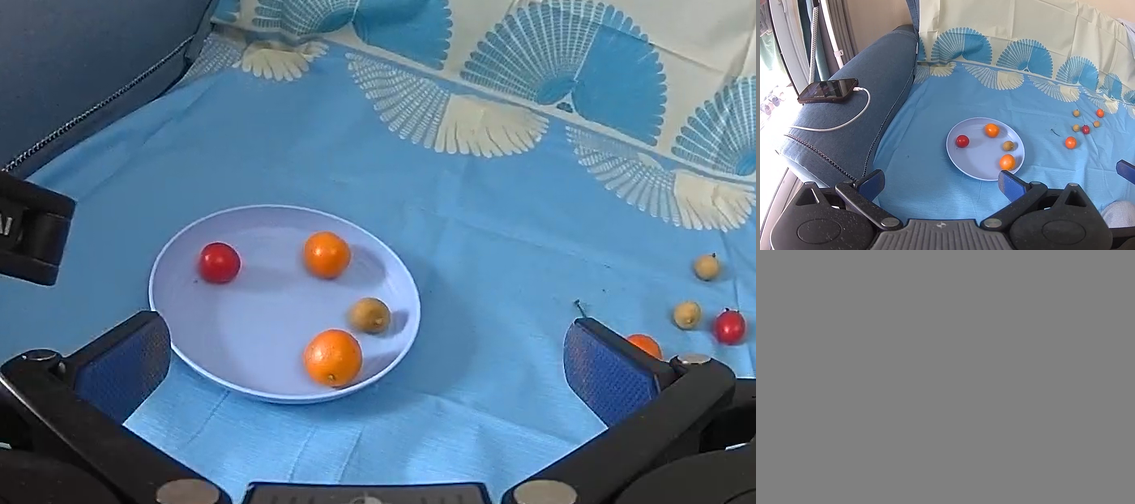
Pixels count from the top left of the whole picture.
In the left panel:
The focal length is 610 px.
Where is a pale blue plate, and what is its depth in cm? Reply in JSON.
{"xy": [246, 355], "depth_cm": 39.0}
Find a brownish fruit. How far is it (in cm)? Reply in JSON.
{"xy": [368, 315], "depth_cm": 42.1}
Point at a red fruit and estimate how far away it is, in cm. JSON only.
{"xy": [219, 262], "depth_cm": 43.2}
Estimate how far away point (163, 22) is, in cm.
64.6
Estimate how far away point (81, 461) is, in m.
0.062
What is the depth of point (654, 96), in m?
0.706
